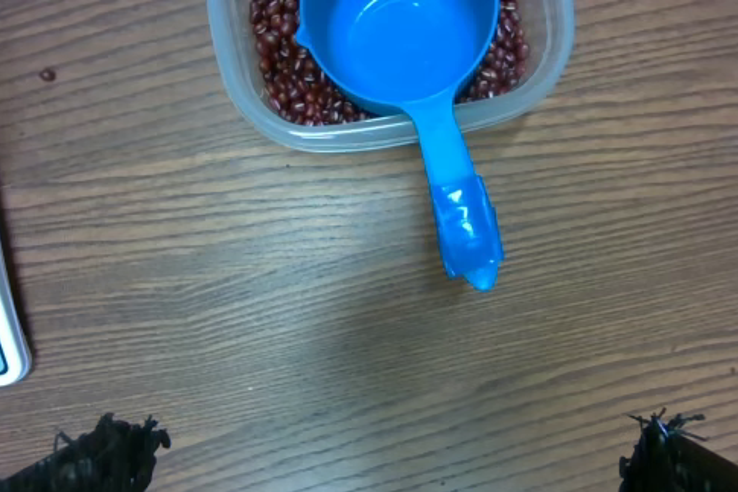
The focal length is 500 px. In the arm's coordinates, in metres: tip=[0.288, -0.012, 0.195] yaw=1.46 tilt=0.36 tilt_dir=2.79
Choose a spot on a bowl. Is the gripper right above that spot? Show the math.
Bowl: at (385, 131)
Going straight down, the gripper lands at: (367, 304)
Error right in the image ≈ 0.006 m
Error up in the image ≈ 0.088 m
Image right, in the arm's axes = (cos(yaw), sin(yaw)) = (cos(1.46), sin(1.46)) = (0.111, 0.994)
Image up, in the arm's axes = (-sin(yaw), cos(yaw)) = (-0.994, 0.111)
Move = error right × image right + error up × image up = 0.006 × (0.111, 0.994) + 0.088 × (-0.994, 0.111) = (-0.087, 0.016) m
Goal = tip + move = (0.288, -0.012) + (-0.087, 0.016) = (0.201, 0.004) m
Length of the move = √((-0.087)² + 0.016²) = 0.088 m
Lined up (within 0.02 m)? 0.088 ≥ 0.02, so no
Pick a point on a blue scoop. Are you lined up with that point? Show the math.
Blue scoop: at (397, 51)
Going straight down, the gripper lands at: (367, 304)
Error right in the image ≈ 0.015 m
Error up in the image ≈ 0.136 m
Image right, in the arm's axes = (cos(yaw), sin(yaw)) = (cos(1.46), sin(1.46)) = (0.111, 0.994)
Image up, in the arm's axes = (-sin(yaw), cos(yaw)) = (-0.994, 0.111)
Move = error right × image right + error up × image up = 0.015 × (0.111, 0.994) + 0.136 × (-0.994, 0.111) = (-0.134, 0.030) m
Goal = tip + move = (0.288, -0.012) + (-0.134, 0.030) = (0.154, 0.018) m
Length of the move = √((-0.134)² + 0.030²) = 0.137 m
Lined up (within 0.02 m)? 0.137 ≥ 0.02, so no
